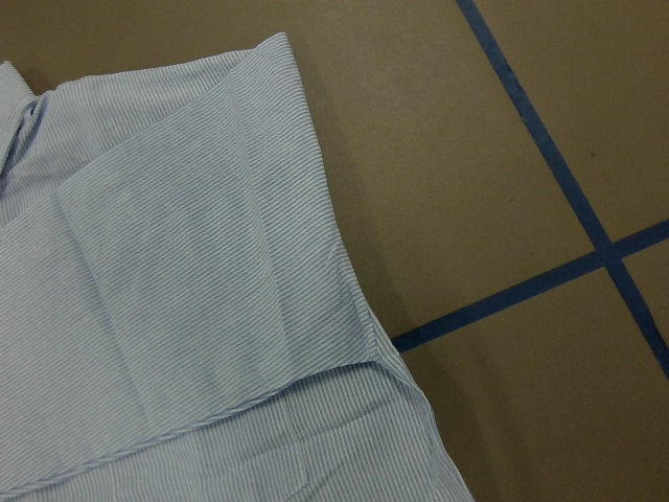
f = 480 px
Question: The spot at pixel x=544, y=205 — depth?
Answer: 11.4 inches

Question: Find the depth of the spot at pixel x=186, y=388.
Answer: 11.4 inches

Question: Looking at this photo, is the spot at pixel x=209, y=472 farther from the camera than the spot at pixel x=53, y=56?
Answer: No

